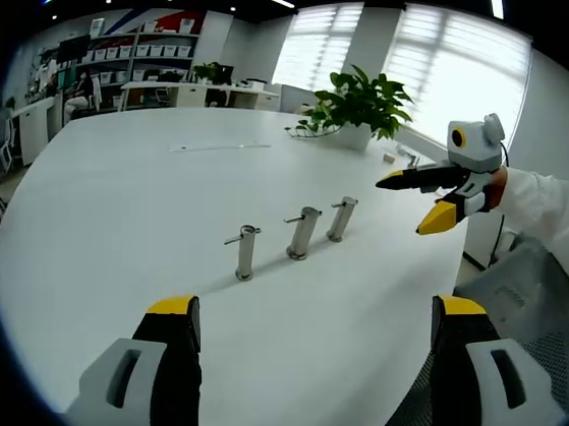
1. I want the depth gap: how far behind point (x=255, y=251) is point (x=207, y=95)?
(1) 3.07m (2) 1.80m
1
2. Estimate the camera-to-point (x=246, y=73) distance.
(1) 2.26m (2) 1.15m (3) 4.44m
3
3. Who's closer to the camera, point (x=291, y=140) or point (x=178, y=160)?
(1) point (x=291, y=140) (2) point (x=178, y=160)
2
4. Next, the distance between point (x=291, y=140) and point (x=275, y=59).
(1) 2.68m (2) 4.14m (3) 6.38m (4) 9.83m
2
